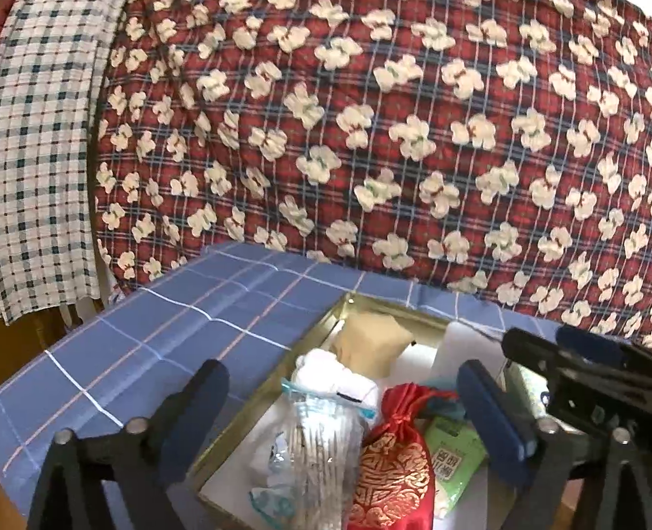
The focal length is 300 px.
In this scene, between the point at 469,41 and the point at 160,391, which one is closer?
the point at 160,391

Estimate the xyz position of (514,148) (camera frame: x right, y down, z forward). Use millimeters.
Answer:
(302, -195, 389)

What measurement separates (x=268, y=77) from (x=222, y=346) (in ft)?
1.49

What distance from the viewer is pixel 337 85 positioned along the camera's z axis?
432mm

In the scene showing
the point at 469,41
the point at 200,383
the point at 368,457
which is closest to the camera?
the point at 200,383

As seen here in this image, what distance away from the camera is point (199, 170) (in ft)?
1.97

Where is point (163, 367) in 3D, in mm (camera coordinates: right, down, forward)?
(-166, 100, 256)

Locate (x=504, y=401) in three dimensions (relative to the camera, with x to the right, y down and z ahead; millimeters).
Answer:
(56, 43, 75)

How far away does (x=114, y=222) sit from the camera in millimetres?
657

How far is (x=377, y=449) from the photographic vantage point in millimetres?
156

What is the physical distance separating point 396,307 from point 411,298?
14.4cm

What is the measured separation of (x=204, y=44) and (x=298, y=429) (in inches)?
26.76

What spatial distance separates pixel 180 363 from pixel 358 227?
0.37 meters

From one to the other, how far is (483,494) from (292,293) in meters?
0.36

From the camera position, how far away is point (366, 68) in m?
0.41

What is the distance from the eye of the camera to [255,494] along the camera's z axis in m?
0.13

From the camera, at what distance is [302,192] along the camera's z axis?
523 mm

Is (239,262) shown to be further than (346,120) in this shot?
Yes

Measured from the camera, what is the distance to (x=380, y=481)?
137 mm

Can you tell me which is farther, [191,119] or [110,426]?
[191,119]

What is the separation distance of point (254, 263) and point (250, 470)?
38.9cm

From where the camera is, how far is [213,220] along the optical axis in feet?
2.09

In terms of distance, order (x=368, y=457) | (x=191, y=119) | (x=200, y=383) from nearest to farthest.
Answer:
(x=200, y=383) < (x=368, y=457) < (x=191, y=119)
